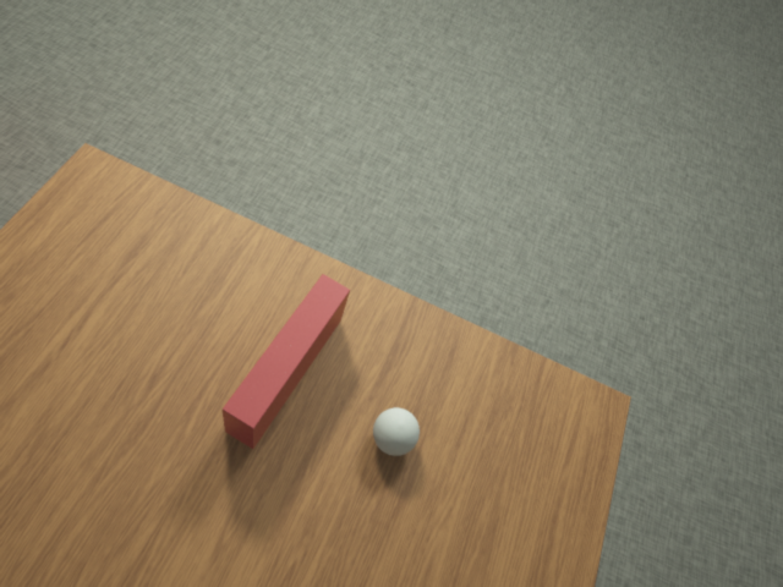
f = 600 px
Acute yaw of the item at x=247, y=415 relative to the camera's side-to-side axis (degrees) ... 61 degrees
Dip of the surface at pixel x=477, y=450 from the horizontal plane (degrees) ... 0 degrees
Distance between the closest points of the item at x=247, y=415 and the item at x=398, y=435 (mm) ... 137 mm
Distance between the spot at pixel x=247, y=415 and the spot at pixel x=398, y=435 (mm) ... 222 mm
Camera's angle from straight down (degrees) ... 31 degrees
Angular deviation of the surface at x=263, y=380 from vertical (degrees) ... 90 degrees
